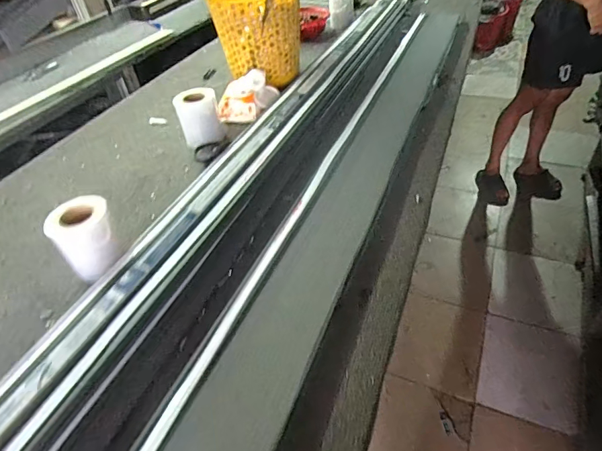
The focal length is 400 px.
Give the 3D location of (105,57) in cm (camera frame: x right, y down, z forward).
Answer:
(-84.6, -72.8, 172.7)

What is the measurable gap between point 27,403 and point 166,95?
2.722 feet

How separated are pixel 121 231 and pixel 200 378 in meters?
0.34

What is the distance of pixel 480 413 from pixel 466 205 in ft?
3.48

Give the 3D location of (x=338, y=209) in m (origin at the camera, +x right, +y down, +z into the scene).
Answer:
(0.062, -0.026, 0.660)

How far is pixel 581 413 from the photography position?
1287 millimetres

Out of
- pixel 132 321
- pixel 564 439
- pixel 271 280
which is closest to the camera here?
pixel 132 321

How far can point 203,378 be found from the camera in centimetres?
46.0

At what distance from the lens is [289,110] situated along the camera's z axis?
2.735ft

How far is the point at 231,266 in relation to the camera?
61.2 centimetres

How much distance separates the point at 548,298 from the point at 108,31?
89.74 inches

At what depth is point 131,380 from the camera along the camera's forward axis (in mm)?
466

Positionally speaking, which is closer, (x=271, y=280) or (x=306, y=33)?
(x=271, y=280)

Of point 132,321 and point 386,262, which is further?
point 386,262

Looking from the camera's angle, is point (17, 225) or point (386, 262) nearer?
point (386, 262)

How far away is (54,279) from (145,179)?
26.1cm

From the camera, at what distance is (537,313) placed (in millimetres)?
1594

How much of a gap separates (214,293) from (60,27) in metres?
1.78

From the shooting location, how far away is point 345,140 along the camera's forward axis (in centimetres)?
80.4

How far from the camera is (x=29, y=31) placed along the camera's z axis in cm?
165.9

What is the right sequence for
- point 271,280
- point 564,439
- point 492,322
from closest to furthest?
point 271,280
point 564,439
point 492,322

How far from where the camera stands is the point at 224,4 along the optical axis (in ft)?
2.97

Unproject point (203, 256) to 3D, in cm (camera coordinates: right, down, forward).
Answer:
(-14.5, 4.5, 59.0)
